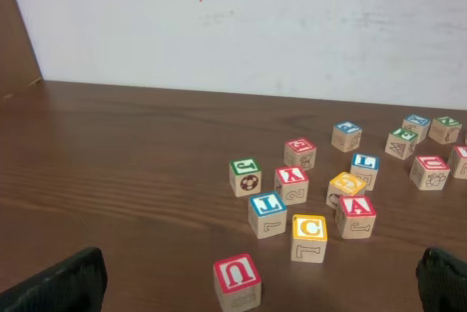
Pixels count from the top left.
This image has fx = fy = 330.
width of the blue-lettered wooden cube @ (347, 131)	1.5 inches
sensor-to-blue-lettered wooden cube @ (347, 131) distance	17.5 inches
